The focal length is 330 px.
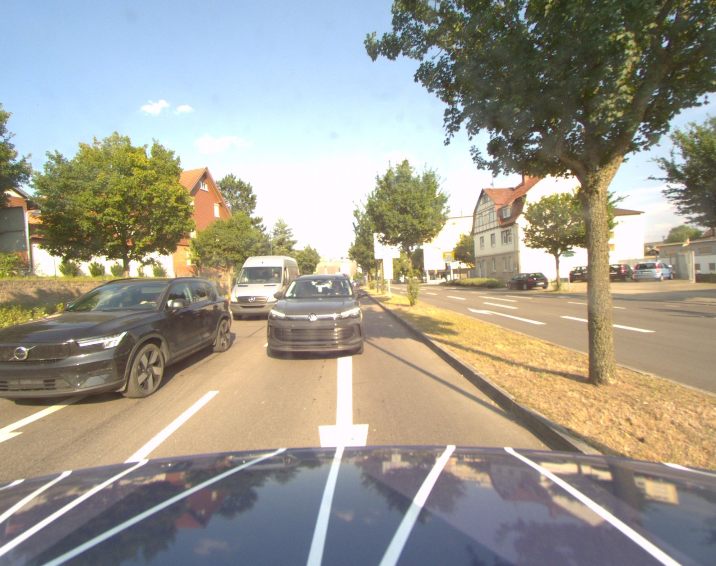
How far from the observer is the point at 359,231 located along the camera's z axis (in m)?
27.3

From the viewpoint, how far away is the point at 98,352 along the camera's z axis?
144 inches

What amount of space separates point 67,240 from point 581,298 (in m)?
26.1

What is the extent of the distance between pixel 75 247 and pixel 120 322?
1308 centimetres

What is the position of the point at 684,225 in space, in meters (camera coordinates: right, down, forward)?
(14.43, -2.55, 15.32)

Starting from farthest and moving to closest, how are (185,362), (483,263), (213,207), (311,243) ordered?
(311,243), (483,263), (213,207), (185,362)

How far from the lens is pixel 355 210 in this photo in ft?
83.9

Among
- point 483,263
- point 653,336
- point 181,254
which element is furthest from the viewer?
point 483,263

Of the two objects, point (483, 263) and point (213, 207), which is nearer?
point (213, 207)

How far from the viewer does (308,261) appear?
5006 centimetres

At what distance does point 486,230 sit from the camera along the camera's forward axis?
41846 millimetres

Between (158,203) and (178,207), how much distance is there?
125 centimetres

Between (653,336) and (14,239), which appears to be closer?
(653,336)

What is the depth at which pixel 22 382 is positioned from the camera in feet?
11.0

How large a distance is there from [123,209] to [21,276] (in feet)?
44.0

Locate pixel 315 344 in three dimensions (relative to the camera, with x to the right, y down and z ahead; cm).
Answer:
(-74, 106, 558)

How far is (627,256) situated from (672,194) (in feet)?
236

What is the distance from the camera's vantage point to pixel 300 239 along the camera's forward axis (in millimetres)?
52237

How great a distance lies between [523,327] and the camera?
975cm

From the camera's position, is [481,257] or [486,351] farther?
[481,257]

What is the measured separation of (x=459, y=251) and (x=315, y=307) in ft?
164

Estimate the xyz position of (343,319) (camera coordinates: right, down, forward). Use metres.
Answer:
(-0.28, 0.64, 5.76)

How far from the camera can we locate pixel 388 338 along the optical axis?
8722 mm
